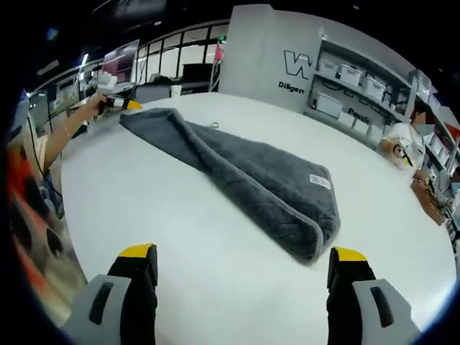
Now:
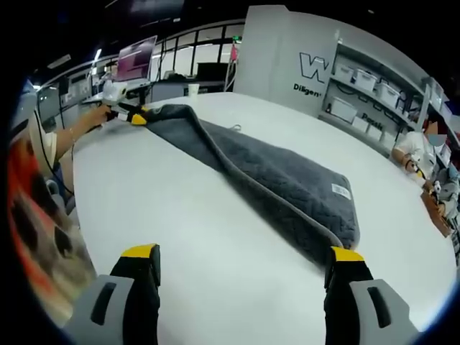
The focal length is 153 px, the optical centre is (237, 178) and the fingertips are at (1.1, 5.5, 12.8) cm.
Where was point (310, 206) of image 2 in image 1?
[283, 196]
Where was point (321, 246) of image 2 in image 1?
[303, 237]
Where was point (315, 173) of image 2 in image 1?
[292, 165]
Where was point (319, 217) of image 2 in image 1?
[296, 207]
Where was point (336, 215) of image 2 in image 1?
[311, 204]
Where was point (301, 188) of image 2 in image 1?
[273, 179]
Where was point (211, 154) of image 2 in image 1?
[193, 153]
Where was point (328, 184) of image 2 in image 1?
[306, 175]
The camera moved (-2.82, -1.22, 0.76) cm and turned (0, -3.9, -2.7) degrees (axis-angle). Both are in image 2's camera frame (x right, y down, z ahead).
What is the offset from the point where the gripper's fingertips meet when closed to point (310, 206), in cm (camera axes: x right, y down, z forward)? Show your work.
Same point in image 1: (283, 196)
Lens distortion: too large to triangulate
Depth by eye ≈ 20.9 cm
Right of the camera ≈ 11.1 cm
Down from the camera ≈ 4.2 cm
From the fingertips = (right, down, depth) - fingertips = (11.1, 4.2, 20.9) - (1.1, 5.5, 12.8) = (10.0, -1.3, 8.1) cm
Between the fingers? no
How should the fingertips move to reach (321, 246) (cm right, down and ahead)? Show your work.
Same point in image 1: (303, 237)
Lens distortion: too large to triangulate
Depth by eye ≈ 16.3 cm
Right of the camera ≈ 11.0 cm
Down from the camera ≈ 8.9 cm
From the fingertips = (right, down, depth) - fingertips = (11.0, 8.9, 16.3) - (1.1, 5.5, 12.8) = (9.9, 3.4, 3.5) cm
Between the fingers? no
